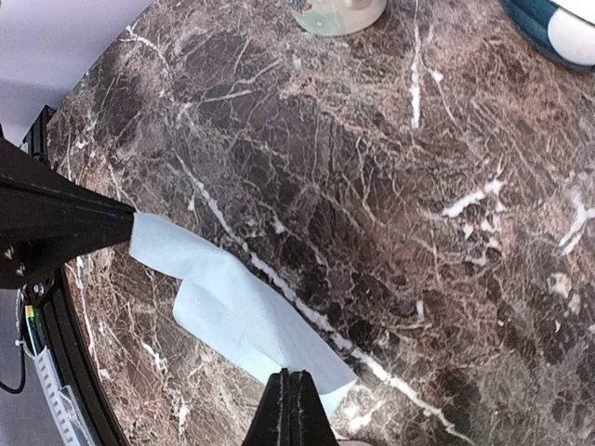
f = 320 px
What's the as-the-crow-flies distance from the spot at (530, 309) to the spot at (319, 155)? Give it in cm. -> 15.2 cm
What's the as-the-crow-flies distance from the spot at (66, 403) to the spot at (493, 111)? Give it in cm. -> 44.3 cm
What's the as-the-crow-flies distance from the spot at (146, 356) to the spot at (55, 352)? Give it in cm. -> 16.0 cm
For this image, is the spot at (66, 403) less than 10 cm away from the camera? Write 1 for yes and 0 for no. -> 0
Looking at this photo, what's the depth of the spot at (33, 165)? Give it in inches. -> 4.1 in
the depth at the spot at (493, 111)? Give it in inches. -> 6.1 in
